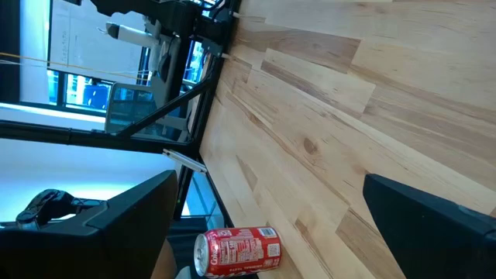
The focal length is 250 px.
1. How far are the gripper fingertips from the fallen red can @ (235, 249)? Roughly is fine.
0.28 meters
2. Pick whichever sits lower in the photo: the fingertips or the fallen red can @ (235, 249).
the fallen red can @ (235, 249)
